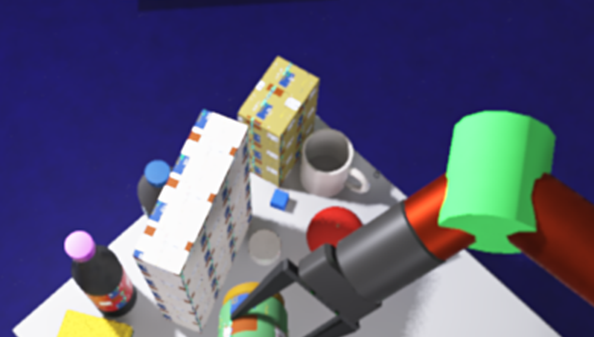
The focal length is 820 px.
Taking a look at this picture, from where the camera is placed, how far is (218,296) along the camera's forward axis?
44.25 inches

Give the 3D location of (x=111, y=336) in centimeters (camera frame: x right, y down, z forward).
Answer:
(-24.4, 22.0, 106.6)

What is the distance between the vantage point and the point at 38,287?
194.1cm

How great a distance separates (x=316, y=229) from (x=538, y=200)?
0.49m

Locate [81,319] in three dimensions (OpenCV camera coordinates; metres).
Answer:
(-0.285, 0.199, 1.074)

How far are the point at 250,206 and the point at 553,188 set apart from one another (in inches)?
21.43

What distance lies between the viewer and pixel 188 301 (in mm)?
940

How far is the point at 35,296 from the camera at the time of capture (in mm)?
1932

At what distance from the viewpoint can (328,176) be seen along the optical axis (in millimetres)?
1114

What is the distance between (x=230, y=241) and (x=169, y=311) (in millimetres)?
119

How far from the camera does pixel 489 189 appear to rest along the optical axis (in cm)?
63.4

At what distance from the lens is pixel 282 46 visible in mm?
2223

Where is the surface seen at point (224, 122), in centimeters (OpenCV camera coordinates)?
(-7.9, -5.0, 90.4)

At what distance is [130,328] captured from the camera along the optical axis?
42.28 inches

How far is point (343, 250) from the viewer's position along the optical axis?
709 mm
